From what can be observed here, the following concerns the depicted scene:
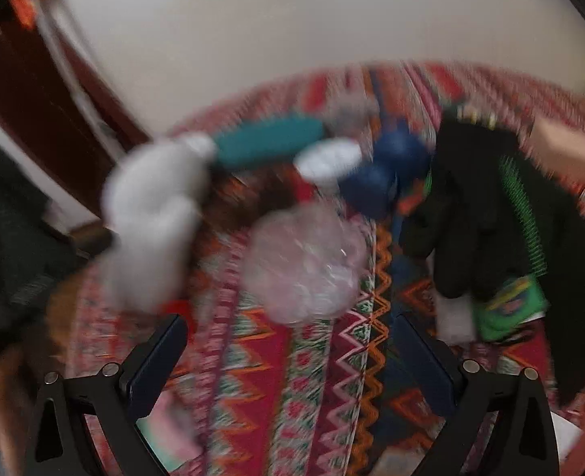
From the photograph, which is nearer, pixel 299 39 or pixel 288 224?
pixel 288 224

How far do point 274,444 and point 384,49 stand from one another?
2.017ft

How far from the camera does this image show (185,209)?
0.215m

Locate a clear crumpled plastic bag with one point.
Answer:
(304, 265)

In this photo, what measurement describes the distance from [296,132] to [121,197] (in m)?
0.193

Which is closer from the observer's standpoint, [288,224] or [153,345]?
[153,345]

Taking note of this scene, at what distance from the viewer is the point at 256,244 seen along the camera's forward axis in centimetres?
22.5

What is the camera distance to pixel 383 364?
0.458 feet

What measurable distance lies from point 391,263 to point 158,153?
9.66 inches

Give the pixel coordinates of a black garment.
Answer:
[482,209]

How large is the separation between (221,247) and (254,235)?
0.120 ft

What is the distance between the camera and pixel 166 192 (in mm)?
218

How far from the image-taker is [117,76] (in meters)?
0.466

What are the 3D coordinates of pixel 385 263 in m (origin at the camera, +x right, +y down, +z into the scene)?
(0.069, 0.019, 0.175)

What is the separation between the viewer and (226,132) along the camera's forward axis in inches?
11.34

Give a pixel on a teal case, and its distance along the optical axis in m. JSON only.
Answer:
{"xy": [267, 144], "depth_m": 0.251}

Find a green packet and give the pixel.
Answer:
(510,306)

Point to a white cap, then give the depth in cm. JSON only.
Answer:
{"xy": [328, 158], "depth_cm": 20.6}

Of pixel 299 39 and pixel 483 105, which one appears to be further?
pixel 299 39

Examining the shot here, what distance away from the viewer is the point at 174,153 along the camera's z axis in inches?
9.06

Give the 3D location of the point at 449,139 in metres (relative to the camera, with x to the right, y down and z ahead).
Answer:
(0.141, -0.089, 0.178)

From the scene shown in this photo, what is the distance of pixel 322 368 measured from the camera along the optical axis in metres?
0.152
